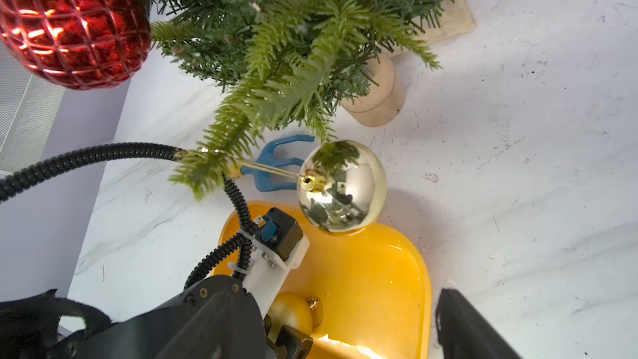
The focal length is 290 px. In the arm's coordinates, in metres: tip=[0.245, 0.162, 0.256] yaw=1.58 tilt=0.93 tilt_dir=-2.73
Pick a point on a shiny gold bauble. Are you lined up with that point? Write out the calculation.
Shiny gold bauble: at (342, 188)
Where the gripper would land if lowered vertically: (446, 278)
Error right in the image ≈ -0.033 m
Error up in the image ≈ 0.054 m
Image right, in the arm's axes = (cos(yaw), sin(yaw)) = (cos(1.58), sin(1.58)) = (-0.009, 1.000)
Image up, in the arm's axes = (-sin(yaw), cos(yaw)) = (-1.000, -0.009)
Move = error right × image right + error up × image up = -0.033 × (-0.009, 1.000) + 0.054 × (-1.000, -0.009) = (-0.054, -0.033) m
Goal = tip + move = (0.245, 0.162) + (-0.054, -0.033) = (0.191, 0.129) m
Length of the move = √((-0.054)² + (-0.033)²) = 0.063 m
Lined up (within 0.02 m)? 0.063 ≥ 0.02, so no
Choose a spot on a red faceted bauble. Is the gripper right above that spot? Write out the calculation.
Red faceted bauble: at (74, 28)
Where the gripper would land if lowered vertically: (446, 278)
Error right in the image ≈ -0.103 m
Error up in the image ≈ 0.102 m
Image right, in the arm's axes = (cos(yaw), sin(yaw)) = (cos(1.58), sin(1.58)) = (-0.009, 1.000)
Image up, in the arm's axes = (-sin(yaw), cos(yaw)) = (-1.000, -0.009)
Move = error right × image right + error up × image up = -0.103 × (-0.009, 1.000) + 0.102 × (-1.000, -0.009) = (-0.101, -0.104) m
Goal = tip + move = (0.245, 0.162) + (-0.101, -0.104) = (0.144, 0.058) m
Length of the move = √((-0.101)² + (-0.104)²) = 0.145 m
Lined up (within 0.02 m)? 0.145 ≥ 0.02, so no
